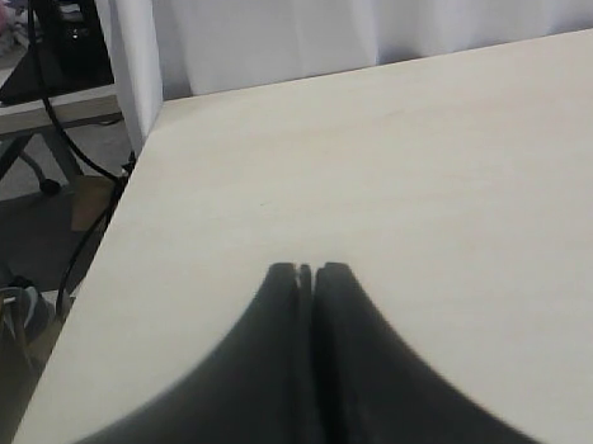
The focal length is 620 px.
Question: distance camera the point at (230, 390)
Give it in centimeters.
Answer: 7.4 cm.

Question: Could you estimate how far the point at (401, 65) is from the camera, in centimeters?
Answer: Maybe 64.1 cm.

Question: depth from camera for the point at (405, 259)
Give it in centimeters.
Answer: Approximately 40.5 cm.

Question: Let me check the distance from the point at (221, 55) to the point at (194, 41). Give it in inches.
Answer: That's roughly 1.2 in.

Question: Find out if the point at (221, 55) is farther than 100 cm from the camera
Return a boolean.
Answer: false

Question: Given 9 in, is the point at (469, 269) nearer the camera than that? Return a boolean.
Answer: false

